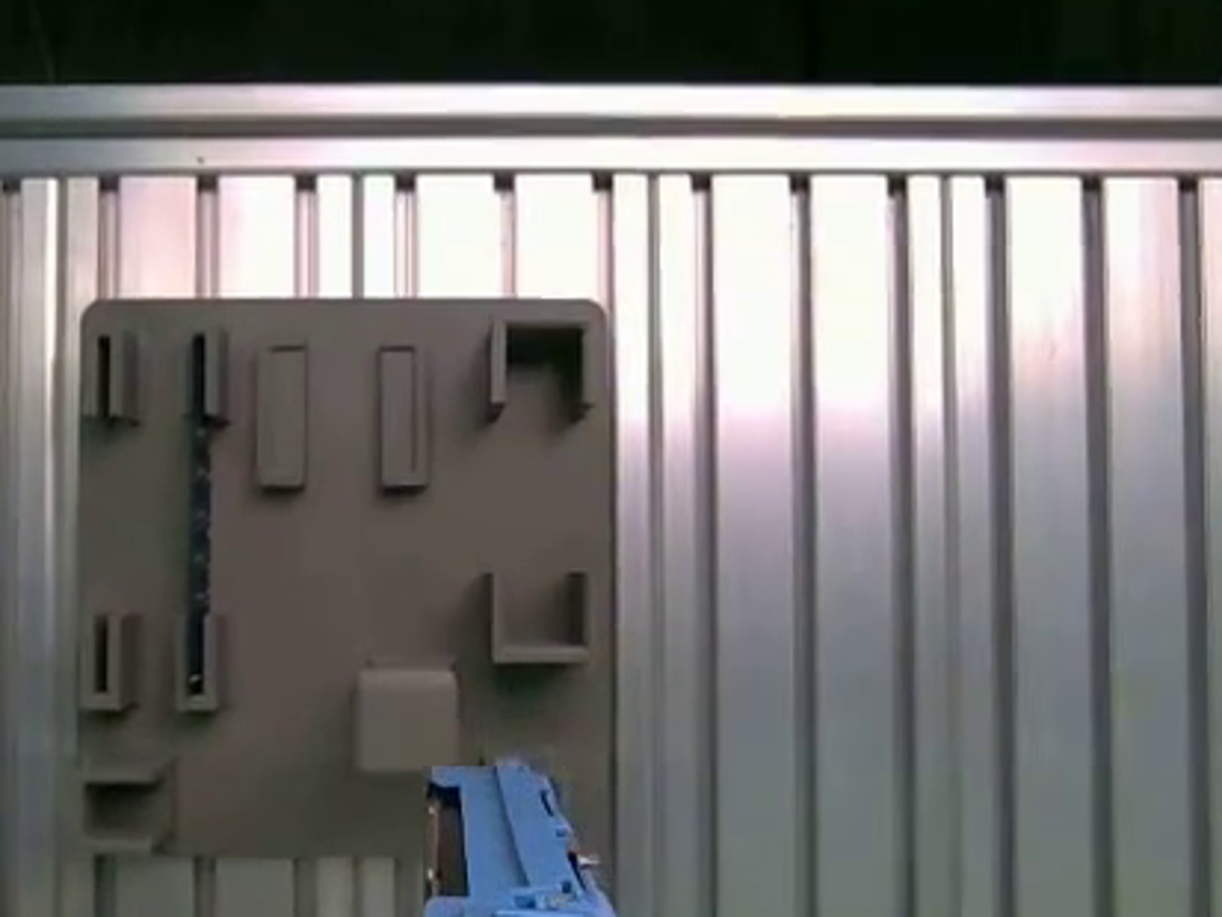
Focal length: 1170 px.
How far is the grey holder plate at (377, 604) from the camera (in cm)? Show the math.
True size ≈ 21.4 cm
Edges: (344, 854), (348, 303)
Size in the image = √((348 - 344)² + (854 - 303)²) = 551 px
Depth = focal length × true size / size in the image = 1170 × 21.4 / 551 = 45.4 cm
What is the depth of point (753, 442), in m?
0.466
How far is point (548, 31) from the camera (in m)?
1.279
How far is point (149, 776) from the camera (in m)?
0.423
